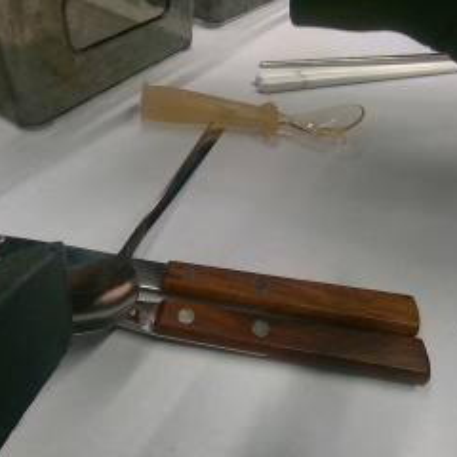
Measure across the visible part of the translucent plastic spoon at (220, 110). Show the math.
Actual size ≈ 13.3 cm
Edge pixels: (142, 103), (356, 124)
Apparent size = √((356 − 142)² + (124 − 103)²) = 215 px
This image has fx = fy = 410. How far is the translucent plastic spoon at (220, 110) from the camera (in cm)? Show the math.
Distance from the camera = focal length × actual size / apparent size = 410 × 13.3 / 215 = 25.4 cm
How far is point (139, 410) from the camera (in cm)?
13.3
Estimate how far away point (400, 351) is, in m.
0.15
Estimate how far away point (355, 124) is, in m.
0.26
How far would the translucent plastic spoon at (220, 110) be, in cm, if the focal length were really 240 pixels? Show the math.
Distance from the camera = focal length × actual size / apparent size = 240 × 13.3 / 215 = 14.8 cm
